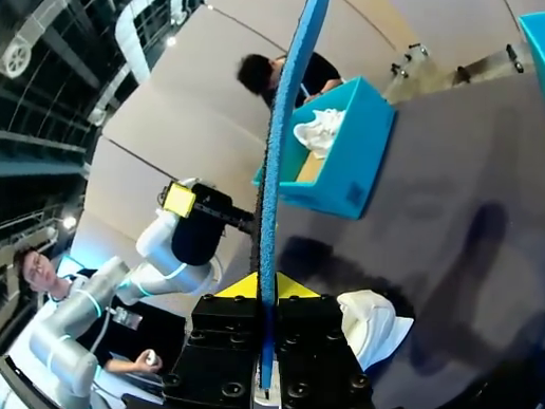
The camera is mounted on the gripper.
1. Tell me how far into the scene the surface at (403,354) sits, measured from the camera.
About 0.7 ft
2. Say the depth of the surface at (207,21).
About 4.4 ft
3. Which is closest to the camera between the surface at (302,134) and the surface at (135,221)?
The surface at (302,134)
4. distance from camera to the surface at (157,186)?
About 5.0 ft
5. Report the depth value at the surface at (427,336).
About 0.7 ft
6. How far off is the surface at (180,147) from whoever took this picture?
About 5.1 ft
